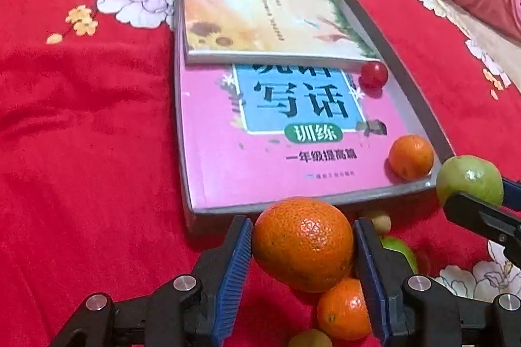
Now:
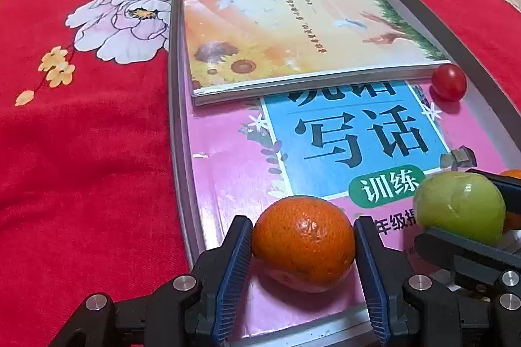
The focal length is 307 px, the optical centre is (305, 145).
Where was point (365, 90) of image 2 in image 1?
[308, 71]
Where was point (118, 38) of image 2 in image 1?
[132, 8]
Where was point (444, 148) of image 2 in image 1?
[361, 118]
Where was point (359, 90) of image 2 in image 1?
[303, 70]
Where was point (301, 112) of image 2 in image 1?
[259, 78]
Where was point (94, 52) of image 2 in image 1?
[113, 15]
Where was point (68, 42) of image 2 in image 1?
[91, 3]
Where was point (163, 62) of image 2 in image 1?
[165, 30]
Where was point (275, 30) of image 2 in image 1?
[249, 20]
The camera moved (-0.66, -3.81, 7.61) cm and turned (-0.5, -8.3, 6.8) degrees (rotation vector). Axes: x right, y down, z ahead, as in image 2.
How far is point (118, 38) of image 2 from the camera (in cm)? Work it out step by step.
Match in image 1: (132, 8)
Lens distortion: too large to triangulate
Depth by eye ≈ 19.4 cm
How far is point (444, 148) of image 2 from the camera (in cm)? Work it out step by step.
Match in image 1: (361, 118)
Lens distortion: too large to triangulate
Depth by eye ≈ 19.3 cm
